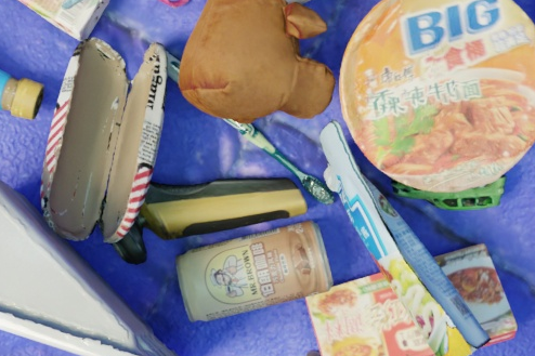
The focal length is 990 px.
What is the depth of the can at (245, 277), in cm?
78.7
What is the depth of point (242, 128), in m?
0.789
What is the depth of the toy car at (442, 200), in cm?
78.9
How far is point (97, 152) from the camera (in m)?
0.704
